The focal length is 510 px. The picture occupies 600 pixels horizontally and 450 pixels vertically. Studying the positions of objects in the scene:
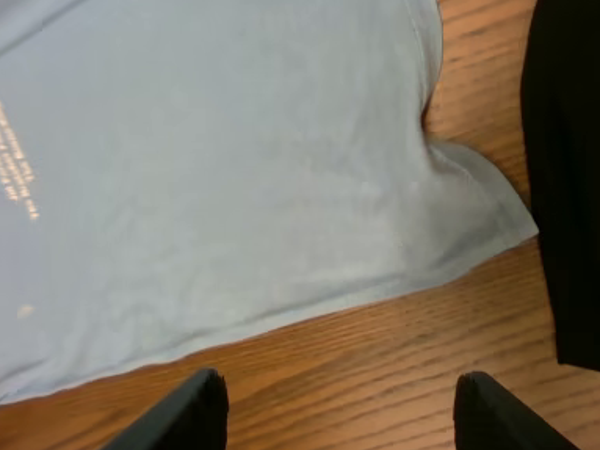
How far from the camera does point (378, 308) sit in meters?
0.27

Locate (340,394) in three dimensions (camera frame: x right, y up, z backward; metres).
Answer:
(0.023, -0.094, -0.286)

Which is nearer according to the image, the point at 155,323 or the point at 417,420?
the point at 417,420

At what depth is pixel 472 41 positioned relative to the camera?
0.23m

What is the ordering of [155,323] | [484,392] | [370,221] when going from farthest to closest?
[155,323] → [370,221] → [484,392]

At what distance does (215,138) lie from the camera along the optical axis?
27.3cm

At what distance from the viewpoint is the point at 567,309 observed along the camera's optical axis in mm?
235

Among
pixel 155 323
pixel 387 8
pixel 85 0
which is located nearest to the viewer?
pixel 387 8

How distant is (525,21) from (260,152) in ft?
0.46

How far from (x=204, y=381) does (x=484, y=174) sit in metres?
0.19

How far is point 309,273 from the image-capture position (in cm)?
27.5

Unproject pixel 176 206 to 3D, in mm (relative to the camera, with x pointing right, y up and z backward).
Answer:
(-68, 11, -289)

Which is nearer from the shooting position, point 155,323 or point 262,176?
point 262,176

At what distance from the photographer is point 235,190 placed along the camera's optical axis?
27.7 cm

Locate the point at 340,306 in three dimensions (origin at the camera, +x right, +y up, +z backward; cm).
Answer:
(2.2, -4.4, -27.4)

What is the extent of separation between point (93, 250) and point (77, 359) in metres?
0.08

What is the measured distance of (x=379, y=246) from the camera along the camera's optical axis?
25.9cm

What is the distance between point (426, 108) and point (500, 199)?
56 mm

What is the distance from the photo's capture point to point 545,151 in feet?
0.72

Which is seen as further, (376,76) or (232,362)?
(232,362)

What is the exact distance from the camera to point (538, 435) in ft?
0.21

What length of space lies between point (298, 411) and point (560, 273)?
163 mm

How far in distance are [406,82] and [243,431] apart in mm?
222
